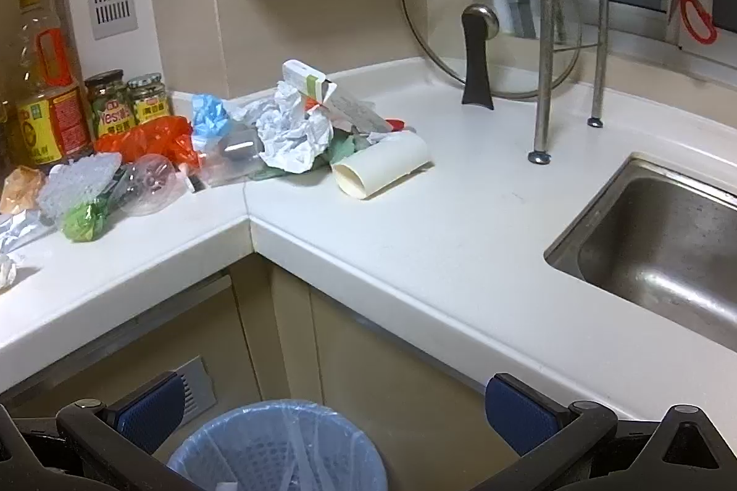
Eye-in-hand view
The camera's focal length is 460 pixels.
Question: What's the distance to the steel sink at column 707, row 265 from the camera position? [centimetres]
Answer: 49.9

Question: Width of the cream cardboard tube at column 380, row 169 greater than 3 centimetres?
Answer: Yes.

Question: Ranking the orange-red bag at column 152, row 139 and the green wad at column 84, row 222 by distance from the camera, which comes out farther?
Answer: orange-red bag

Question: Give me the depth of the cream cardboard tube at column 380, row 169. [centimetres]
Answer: 45.2

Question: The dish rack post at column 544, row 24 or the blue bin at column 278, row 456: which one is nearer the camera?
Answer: dish rack post

